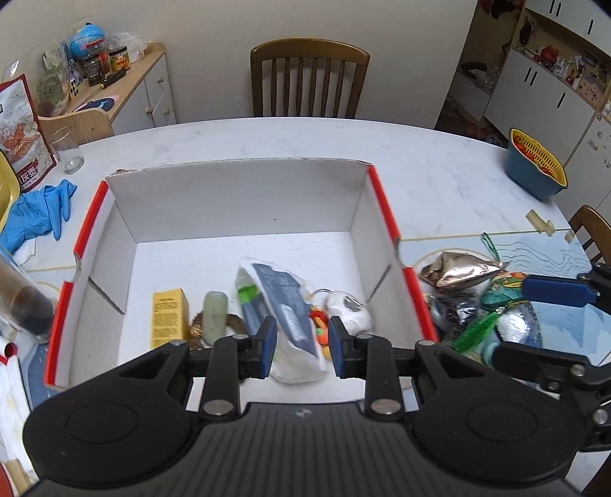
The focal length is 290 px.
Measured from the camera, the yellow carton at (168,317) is 24.2 cm away.
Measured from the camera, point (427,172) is 45.8 cm away.
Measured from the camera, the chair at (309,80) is 99.8 cm away.
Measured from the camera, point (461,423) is 4.7 cm away.
